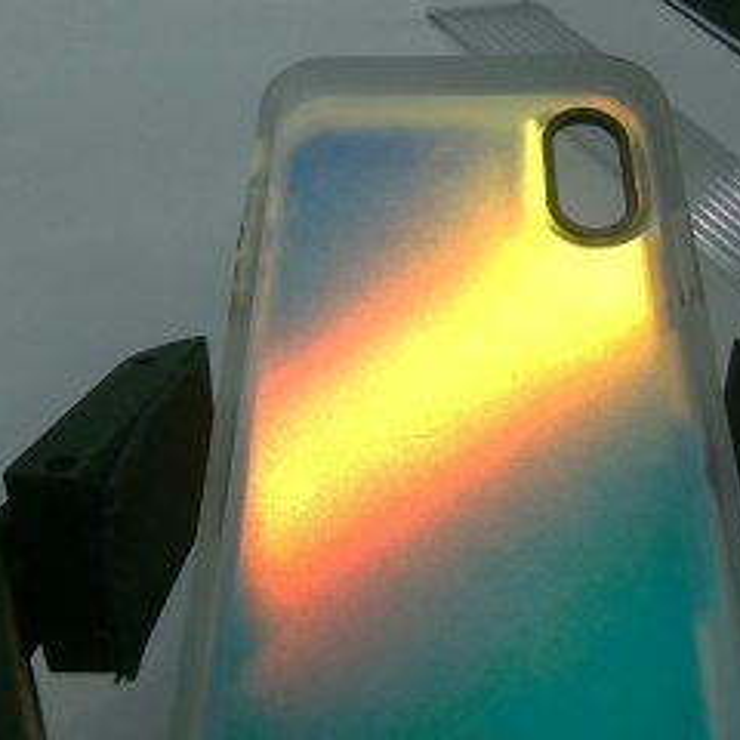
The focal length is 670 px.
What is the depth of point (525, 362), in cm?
8.9
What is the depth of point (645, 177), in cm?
9.9
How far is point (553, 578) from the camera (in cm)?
7.9
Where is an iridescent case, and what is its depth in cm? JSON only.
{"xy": [473, 556], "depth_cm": 8.0}
